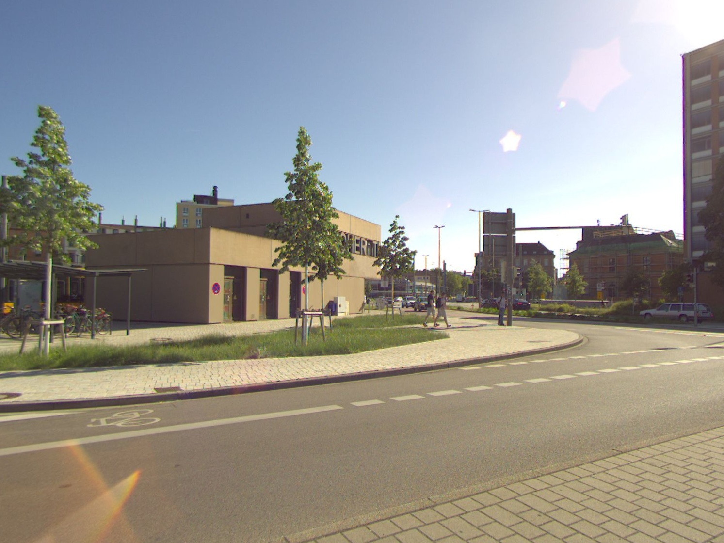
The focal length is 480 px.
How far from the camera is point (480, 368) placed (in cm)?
952

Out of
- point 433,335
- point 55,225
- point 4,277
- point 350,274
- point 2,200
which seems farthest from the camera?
point 350,274

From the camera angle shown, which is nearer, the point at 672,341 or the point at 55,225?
the point at 55,225

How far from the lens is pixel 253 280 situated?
26.4m

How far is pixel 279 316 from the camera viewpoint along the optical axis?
26.9 m

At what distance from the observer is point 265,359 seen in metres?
10.3

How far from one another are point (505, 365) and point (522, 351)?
9.98 feet

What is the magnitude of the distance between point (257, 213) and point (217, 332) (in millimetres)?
16639

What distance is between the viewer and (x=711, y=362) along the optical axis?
9.93m

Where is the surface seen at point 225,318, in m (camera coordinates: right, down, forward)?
(-6.99, 2.32, 24.29)

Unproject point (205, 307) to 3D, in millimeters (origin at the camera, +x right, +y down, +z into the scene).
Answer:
(-7582, 1672, 23125)

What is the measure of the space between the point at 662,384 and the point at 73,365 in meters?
10.9

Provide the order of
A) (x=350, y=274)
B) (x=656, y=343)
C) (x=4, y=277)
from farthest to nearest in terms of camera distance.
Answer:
(x=350, y=274) → (x=4, y=277) → (x=656, y=343)

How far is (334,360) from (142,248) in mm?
18600

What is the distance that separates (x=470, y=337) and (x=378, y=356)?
6.32 metres

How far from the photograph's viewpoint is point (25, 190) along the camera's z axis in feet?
34.6

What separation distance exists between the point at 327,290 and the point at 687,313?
26.2m

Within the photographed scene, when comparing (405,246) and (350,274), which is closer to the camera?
(405,246)

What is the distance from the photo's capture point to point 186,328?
784 inches

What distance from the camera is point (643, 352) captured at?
38.8 ft

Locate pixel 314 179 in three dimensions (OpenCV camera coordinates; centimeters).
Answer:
(-138, -257, 1387)

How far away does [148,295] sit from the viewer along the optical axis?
24753mm

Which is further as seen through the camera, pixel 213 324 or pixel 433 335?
pixel 213 324
